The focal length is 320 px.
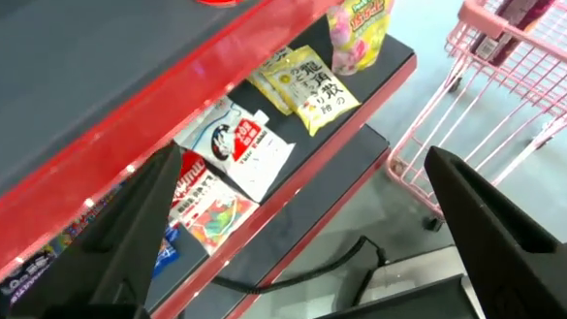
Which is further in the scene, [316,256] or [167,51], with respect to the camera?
[316,256]

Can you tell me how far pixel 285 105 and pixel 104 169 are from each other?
1.604ft

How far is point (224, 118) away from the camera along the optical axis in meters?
0.626

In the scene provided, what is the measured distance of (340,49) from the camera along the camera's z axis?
2.153ft

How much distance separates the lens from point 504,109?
1.195 m

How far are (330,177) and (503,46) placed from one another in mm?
573

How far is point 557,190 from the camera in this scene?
1.099 m

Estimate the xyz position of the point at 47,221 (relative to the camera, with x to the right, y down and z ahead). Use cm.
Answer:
(-16.1, 4.2, 21.3)

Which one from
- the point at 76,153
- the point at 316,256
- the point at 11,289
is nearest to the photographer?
the point at 76,153

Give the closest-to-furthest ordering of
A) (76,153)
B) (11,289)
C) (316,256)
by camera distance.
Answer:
1. (76,153)
2. (11,289)
3. (316,256)

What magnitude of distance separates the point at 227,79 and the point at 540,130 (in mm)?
1309

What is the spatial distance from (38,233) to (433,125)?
1.213 meters

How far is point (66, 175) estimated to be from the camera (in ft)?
0.679

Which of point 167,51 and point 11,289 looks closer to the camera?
point 167,51

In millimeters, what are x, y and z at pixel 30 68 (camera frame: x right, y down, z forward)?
(-183, -66, 229)

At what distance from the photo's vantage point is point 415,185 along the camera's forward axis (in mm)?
1072

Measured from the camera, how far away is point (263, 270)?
3.041ft

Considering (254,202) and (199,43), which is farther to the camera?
(254,202)

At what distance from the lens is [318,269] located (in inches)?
39.42

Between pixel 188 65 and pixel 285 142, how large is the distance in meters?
0.435

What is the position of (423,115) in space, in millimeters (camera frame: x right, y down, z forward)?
(463, -142, 1057)

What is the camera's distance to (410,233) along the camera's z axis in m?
1.049

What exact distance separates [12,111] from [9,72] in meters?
0.036
